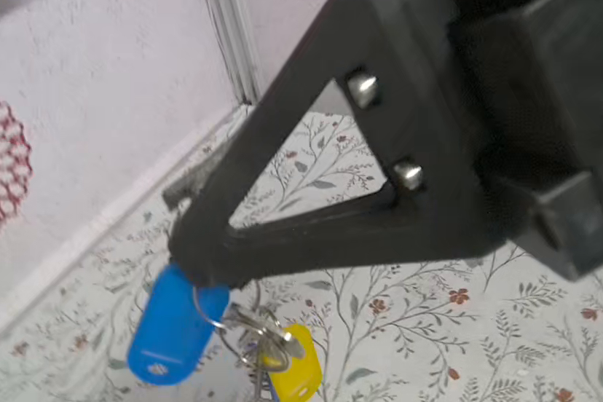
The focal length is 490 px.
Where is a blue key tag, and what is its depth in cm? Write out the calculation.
Location: (172, 329)
Edge pixels: (143, 315), (207, 344)
Apparent span = √((207 − 143)² + (344 − 315)²) = 70 px
Physical span ≈ 2.1 cm
Depth = focal length × physical span ÷ apparent span = 490 × 2.1 ÷ 70 = 14.7 cm
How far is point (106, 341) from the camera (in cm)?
52.6
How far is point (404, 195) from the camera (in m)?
0.117
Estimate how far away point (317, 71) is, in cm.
10.6
